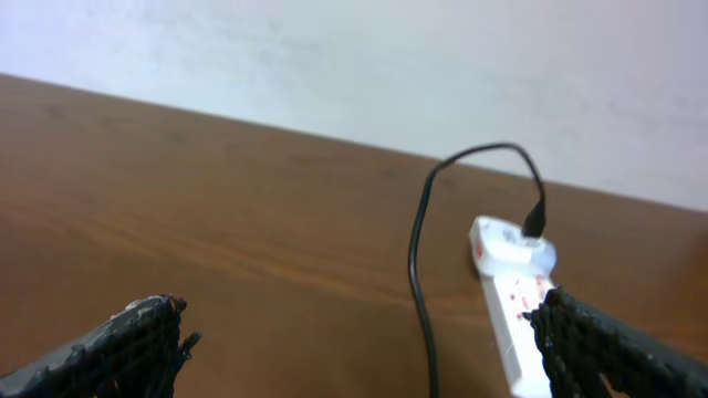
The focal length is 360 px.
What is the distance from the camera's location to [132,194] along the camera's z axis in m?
0.415

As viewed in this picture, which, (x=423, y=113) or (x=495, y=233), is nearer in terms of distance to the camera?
(x=495, y=233)

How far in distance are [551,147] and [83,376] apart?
2.156 feet

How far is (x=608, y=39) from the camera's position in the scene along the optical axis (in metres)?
0.500

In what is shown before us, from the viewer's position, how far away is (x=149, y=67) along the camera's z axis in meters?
0.611

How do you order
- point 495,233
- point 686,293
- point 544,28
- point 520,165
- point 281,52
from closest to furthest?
point 495,233
point 686,293
point 544,28
point 281,52
point 520,165

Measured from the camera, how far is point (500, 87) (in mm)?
552

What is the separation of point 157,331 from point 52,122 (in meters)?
0.639

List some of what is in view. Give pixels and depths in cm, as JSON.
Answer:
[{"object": "socket", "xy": [511, 315], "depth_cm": 30.0}, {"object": "charger", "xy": [414, 265], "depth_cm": 36.7}]

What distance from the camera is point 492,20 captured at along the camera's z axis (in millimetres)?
508

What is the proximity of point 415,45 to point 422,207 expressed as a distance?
0.825 ft

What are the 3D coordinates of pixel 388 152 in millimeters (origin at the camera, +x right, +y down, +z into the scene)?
(64, -76, 608)

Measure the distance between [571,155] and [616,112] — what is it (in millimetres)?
87

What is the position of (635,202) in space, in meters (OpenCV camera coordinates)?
(0.454, 0.009, 0.566)

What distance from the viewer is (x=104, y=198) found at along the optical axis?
15.83 inches

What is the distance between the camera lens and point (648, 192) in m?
0.604

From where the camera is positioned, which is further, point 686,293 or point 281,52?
point 281,52

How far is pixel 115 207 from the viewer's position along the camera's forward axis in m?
0.391
